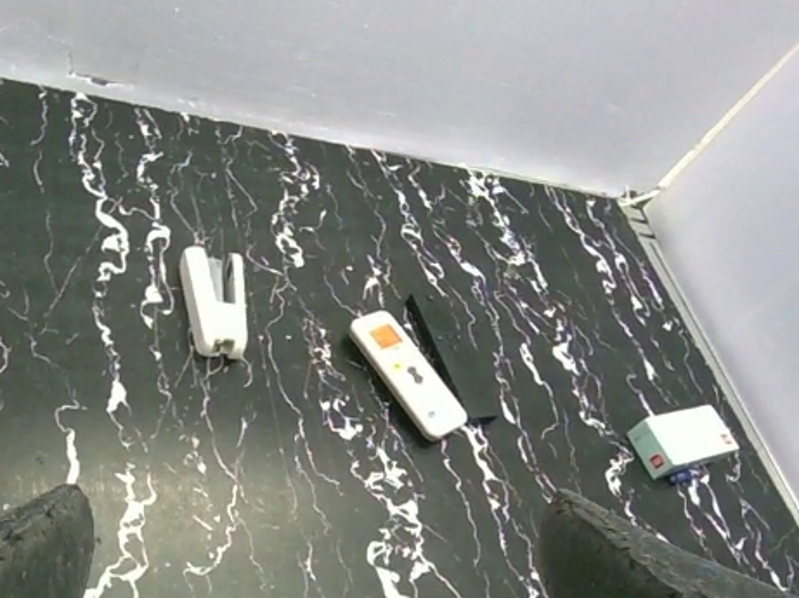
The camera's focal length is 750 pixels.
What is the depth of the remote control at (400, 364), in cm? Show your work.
True size ≈ 13.1 cm
Edge pixels: (364, 315), (450, 431)
Apparent size = √((450 - 364)² + (431 - 315)²) = 144 px
Depth = focal length · true size / apparent size = 750 · 13.1 / 144 = 68.2 cm
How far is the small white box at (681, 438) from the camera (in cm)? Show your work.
True size ≈ 5.8 cm
Edge pixels: (673, 414), (691, 466)
Apparent size = √((691 - 673)² + (466 - 414)²) = 55 px
Depth = focal length · true size / apparent size = 750 · 5.8 / 55 = 79.1 cm
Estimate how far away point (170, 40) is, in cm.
73.7
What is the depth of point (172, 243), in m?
0.672
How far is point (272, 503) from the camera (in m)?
0.568
